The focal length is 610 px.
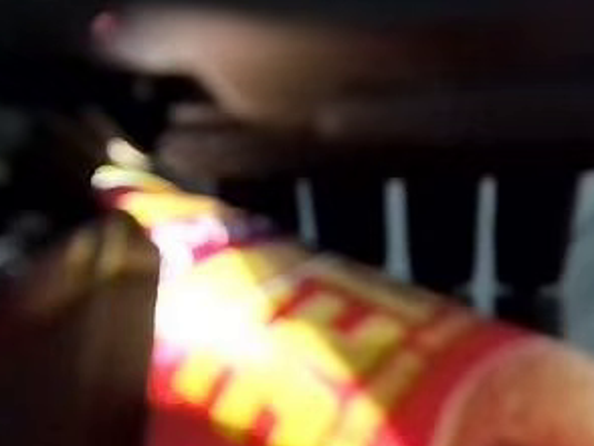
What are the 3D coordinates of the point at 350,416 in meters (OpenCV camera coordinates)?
(0.007, 0.025, 0.075)

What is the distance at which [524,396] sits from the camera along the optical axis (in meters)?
0.072

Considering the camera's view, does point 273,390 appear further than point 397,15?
Yes

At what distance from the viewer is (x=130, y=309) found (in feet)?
0.232

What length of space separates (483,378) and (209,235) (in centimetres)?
5.2

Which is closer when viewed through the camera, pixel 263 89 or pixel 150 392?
pixel 263 89

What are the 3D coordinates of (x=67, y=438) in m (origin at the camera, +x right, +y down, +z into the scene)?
(-0.024, 0.023, 0.070)

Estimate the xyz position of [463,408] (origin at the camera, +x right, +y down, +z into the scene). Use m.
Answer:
(0.021, 0.023, 0.072)

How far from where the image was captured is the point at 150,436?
0.087m

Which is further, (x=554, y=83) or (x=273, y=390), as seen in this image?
(x=273, y=390)

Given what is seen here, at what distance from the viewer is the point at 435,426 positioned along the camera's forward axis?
71mm

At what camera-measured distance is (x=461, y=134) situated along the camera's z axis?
0.062 metres

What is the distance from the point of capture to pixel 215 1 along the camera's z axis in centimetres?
5.0

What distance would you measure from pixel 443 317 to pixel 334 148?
30 millimetres

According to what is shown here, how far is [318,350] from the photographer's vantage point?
8.3cm

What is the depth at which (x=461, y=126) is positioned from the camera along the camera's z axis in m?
0.060

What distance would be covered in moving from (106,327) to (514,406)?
1.88 inches

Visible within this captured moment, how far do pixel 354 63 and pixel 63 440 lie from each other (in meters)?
0.050

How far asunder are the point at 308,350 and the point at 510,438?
29 mm

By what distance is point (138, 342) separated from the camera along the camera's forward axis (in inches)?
2.92
